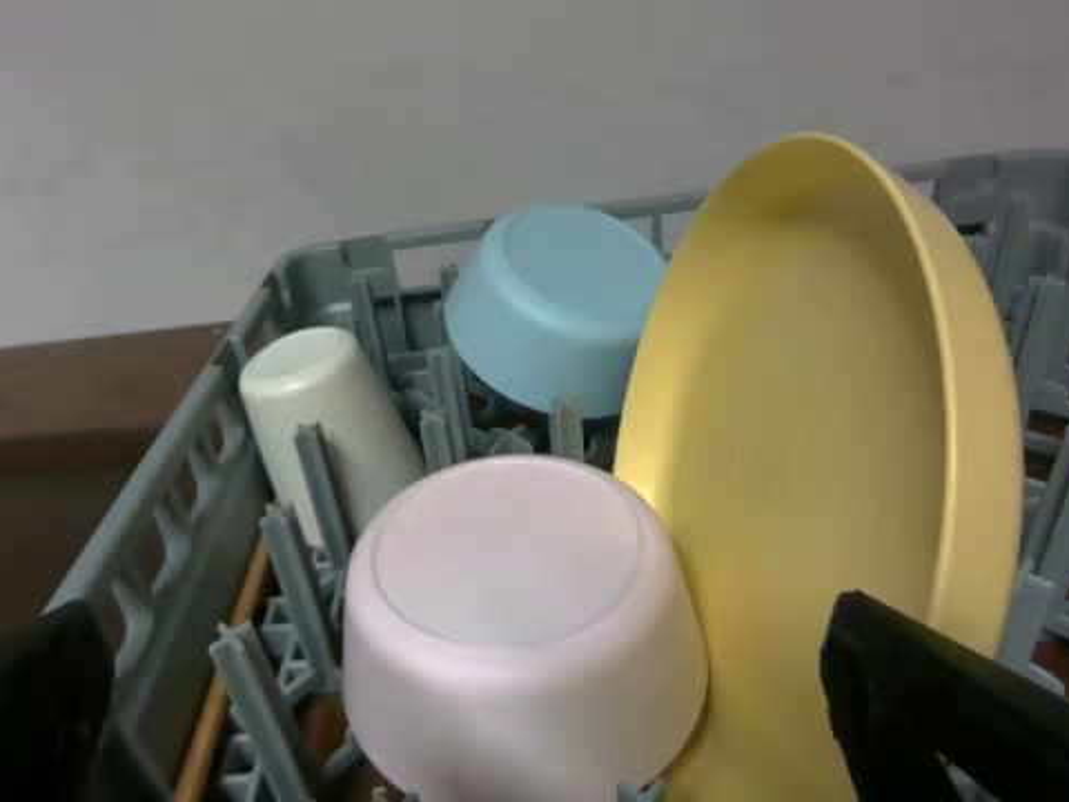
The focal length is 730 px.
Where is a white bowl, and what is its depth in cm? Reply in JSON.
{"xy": [513, 624], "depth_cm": 19.1}
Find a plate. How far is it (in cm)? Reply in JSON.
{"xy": [840, 424], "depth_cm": 18.5}
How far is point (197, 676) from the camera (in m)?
0.268
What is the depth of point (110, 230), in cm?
61.5
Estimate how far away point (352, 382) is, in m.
0.315
